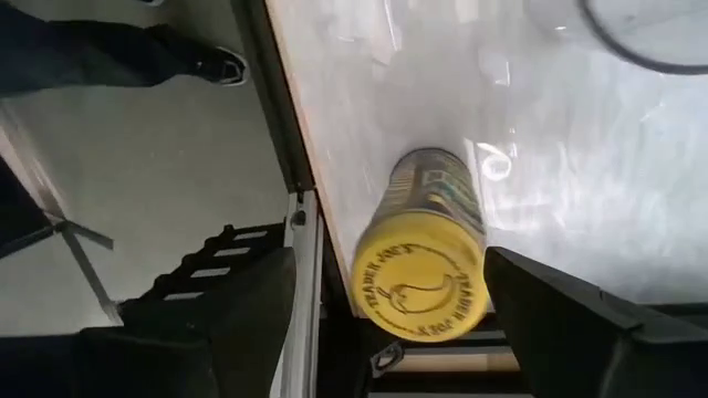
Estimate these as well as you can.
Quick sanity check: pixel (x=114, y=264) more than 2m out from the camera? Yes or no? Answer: No.
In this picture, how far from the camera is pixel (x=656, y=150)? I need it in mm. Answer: Approximately 203mm.
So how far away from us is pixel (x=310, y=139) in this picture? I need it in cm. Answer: Approximately 24.0cm.
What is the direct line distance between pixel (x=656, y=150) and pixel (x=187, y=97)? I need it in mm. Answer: Approximately 1269mm.
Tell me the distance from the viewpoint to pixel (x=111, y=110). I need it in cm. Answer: Approximately 128.1cm.
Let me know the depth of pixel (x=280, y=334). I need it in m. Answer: Approximately 0.091m.
